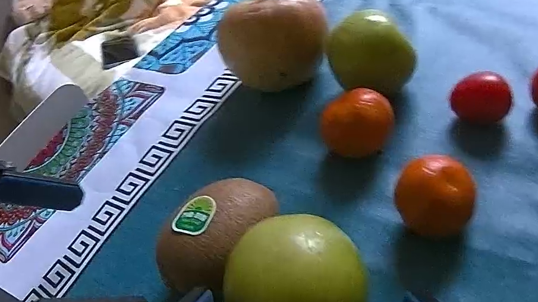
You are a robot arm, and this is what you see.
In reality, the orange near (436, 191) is 35 millimeters wide.
